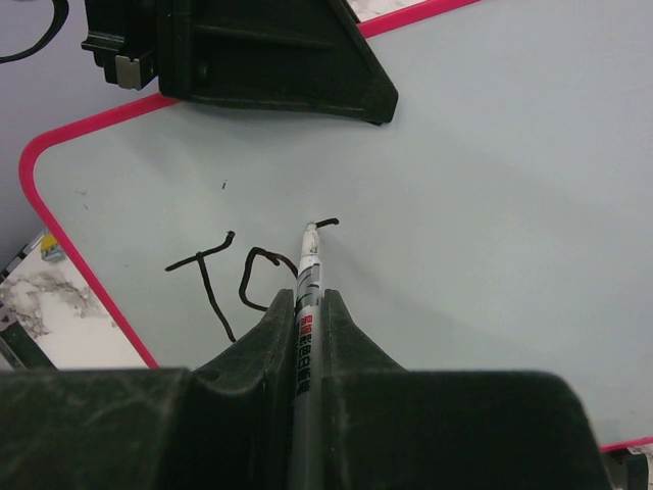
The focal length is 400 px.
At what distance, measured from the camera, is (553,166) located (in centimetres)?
18.5

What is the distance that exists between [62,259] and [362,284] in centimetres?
44.1

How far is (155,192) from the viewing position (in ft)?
0.593

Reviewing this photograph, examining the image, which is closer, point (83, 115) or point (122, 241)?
point (122, 241)

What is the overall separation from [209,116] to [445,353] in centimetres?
18.1

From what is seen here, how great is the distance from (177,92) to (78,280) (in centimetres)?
42.6

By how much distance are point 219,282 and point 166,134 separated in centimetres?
7.7

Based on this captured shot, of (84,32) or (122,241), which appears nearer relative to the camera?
(122,241)

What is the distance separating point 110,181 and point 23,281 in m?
0.422

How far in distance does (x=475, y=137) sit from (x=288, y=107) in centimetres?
8.5

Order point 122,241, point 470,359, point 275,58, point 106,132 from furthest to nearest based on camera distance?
point 470,359 > point 122,241 > point 106,132 > point 275,58

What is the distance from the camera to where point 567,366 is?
0.249 meters

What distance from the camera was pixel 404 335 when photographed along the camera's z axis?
8.97 inches

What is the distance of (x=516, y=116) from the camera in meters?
0.172

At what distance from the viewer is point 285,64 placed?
141mm

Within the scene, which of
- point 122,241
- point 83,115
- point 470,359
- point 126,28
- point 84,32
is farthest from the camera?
point 83,115

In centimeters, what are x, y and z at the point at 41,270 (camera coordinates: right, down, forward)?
(-35.4, 2.8, 48.7)

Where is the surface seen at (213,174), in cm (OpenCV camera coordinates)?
(-5.2, -3.3, 17.9)

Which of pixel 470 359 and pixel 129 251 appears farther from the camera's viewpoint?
pixel 470 359

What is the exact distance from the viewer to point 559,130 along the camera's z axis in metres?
0.177

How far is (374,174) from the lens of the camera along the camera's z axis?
7.18 inches

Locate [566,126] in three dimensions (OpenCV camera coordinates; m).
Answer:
(0.106, -0.054, 0.176)

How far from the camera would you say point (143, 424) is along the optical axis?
0.106ft
